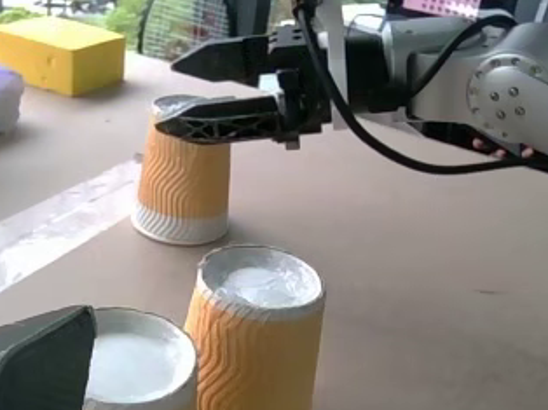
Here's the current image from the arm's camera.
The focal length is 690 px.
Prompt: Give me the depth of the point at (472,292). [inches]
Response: I'd estimate 18 inches.

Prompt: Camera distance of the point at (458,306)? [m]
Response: 0.45 metres or so.

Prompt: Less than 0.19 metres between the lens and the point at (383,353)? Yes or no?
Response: no

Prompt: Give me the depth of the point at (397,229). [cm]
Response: 54 centimetres, roughly.

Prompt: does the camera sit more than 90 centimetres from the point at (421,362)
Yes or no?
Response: no

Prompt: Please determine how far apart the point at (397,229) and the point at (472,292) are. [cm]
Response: It comes to 9 centimetres.

